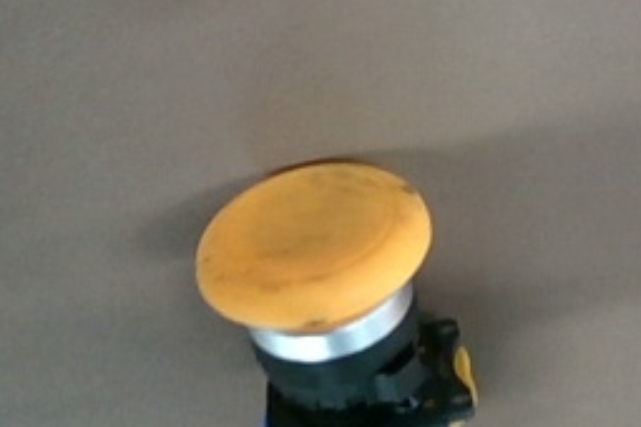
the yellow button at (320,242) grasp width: 3.8 cm
